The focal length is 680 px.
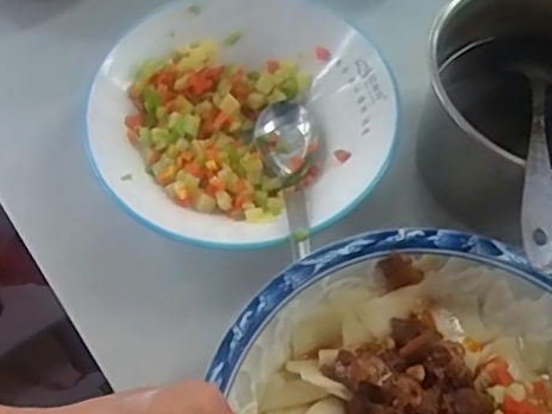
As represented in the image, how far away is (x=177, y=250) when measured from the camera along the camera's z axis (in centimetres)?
44.7

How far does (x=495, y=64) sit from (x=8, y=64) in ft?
1.20

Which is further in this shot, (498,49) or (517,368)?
(498,49)

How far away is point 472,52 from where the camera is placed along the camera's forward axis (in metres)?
0.46

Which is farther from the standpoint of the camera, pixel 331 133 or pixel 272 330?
pixel 331 133

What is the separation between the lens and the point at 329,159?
17.53 inches

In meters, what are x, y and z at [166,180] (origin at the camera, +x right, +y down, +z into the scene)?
(-0.070, -0.017, 0.427)

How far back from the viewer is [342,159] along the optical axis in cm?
43.5

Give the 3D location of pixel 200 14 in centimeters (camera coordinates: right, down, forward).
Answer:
(-5.3, -13.5, 46.8)

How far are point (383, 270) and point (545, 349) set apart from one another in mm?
94

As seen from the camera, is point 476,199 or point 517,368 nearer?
point 517,368

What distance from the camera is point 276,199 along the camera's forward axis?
1.405 feet

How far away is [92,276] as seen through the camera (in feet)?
1.45

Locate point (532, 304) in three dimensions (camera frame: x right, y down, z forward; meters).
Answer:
(0.132, 0.050, 0.363)

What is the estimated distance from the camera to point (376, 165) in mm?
411

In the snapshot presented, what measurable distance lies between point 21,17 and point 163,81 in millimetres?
178

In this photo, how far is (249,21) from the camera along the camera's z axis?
481 mm

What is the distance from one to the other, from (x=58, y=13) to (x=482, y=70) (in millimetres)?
336

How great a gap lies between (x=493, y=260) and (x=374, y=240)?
63mm

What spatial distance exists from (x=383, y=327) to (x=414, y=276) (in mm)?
31

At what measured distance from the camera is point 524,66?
0.46m
